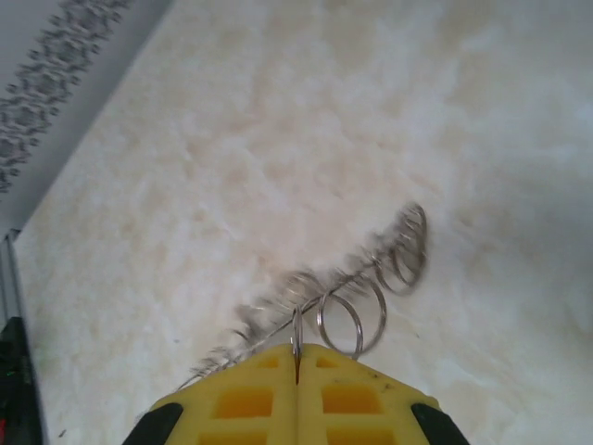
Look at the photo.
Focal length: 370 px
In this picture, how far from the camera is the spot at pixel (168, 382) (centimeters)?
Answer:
28.7 cm
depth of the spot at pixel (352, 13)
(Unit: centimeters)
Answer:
31.6 cm
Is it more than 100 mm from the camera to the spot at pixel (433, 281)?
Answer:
yes
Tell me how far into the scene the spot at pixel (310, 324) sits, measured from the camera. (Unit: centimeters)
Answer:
23.3 cm
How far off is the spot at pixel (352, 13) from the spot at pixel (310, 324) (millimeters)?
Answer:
265 mm
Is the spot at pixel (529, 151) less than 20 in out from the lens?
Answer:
yes
